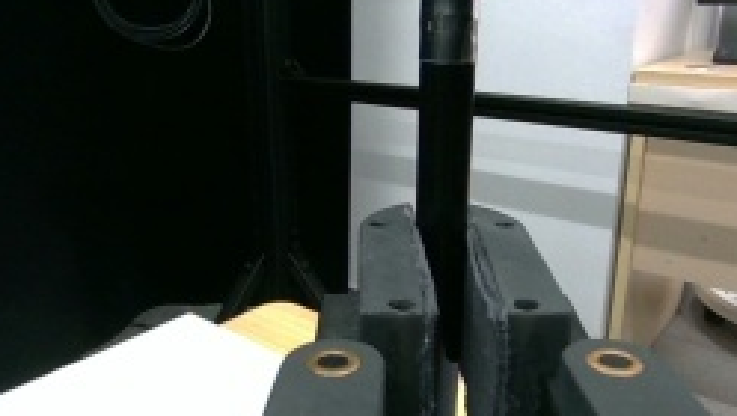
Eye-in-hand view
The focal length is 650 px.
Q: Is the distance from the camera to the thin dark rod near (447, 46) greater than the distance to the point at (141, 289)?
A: no
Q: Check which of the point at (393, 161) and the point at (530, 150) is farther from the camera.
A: the point at (393, 161)
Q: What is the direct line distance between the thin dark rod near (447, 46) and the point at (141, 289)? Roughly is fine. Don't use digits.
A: one hundred forty-eight centimetres
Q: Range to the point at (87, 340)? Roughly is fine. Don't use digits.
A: one hundred thirty-nine centimetres
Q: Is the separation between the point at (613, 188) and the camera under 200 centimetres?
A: yes
